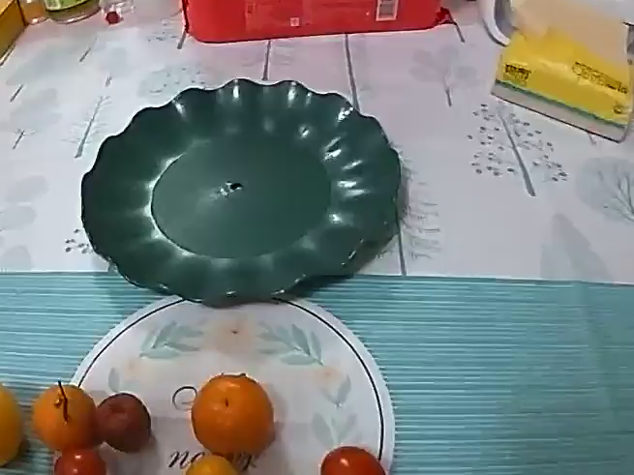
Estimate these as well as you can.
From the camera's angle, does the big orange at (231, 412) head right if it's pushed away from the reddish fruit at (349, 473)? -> no
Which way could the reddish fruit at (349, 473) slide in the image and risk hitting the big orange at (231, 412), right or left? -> left
